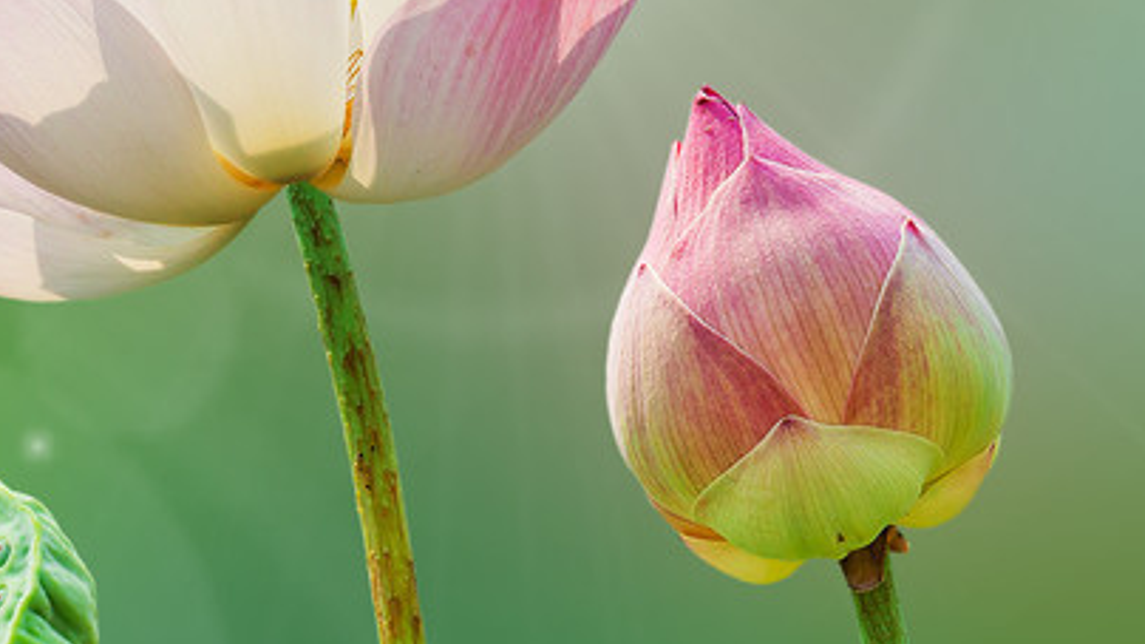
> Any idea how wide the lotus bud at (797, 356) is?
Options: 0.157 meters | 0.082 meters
0.082 meters
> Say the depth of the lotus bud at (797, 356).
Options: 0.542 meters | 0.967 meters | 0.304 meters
0.542 meters
